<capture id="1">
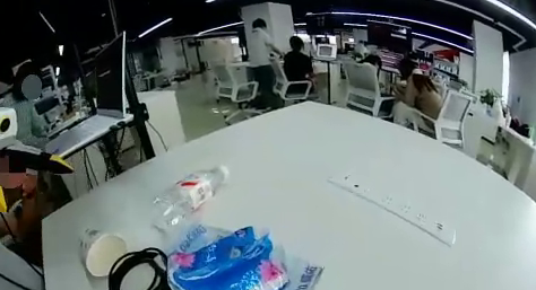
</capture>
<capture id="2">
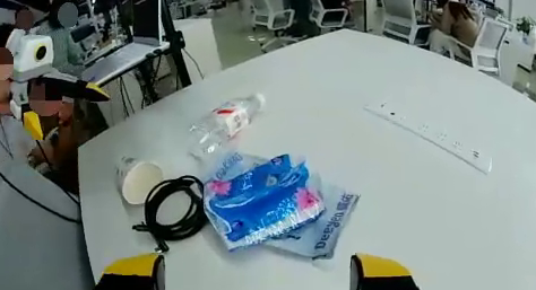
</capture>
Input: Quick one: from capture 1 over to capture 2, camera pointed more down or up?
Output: Down.
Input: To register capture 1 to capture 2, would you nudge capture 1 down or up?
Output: Up.
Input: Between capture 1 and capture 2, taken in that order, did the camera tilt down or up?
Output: Down.
